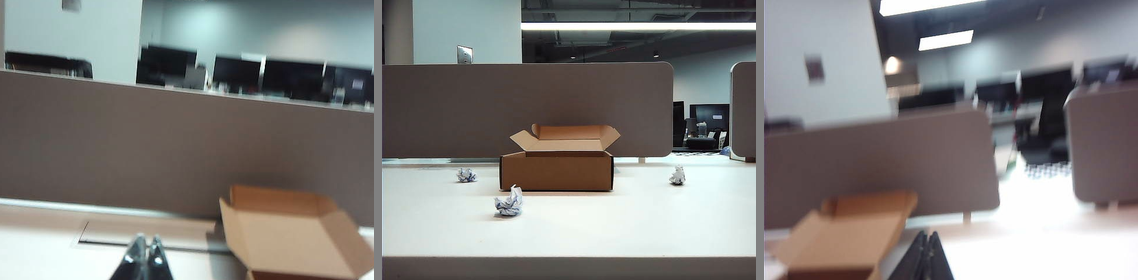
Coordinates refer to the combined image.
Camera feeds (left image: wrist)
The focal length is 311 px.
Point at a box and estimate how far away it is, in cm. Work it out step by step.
Pixel: (296, 236)
Edges: (225, 235), (361, 235)
Apparent size = 361 - 225 = 136 px
True size ≈ 28.1 cm
Distance from the camera = focal length × true size / apparent size = 311 × 28.1 / 136 = 64.3 cm
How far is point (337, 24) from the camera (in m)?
4.939
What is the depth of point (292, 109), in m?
0.749
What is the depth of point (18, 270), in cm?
57.8
